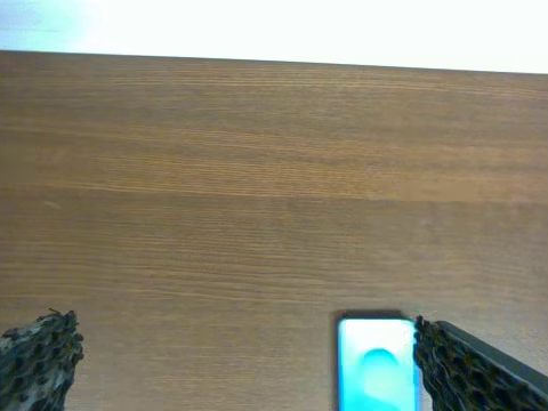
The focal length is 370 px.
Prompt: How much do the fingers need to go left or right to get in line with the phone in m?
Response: Right: 0.116 m

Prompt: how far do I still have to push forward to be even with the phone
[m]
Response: 0.175 m

